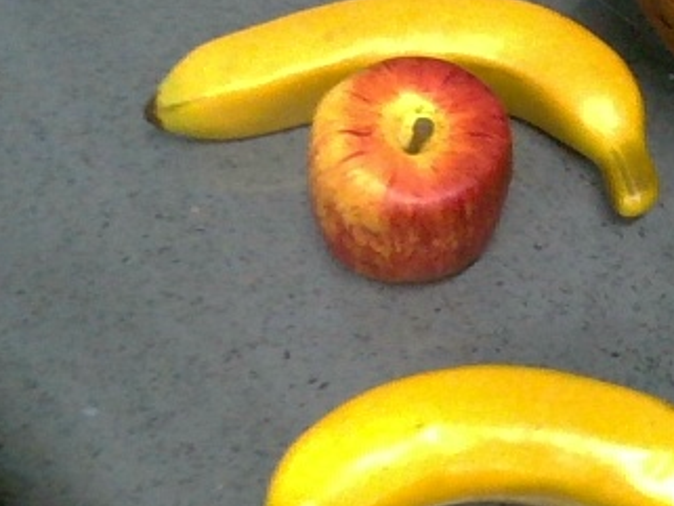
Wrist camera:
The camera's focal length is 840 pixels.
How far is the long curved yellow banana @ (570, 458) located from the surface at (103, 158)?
22.2 cm

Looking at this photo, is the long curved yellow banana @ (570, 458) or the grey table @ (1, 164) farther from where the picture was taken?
the grey table

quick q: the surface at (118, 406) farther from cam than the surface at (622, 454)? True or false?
true

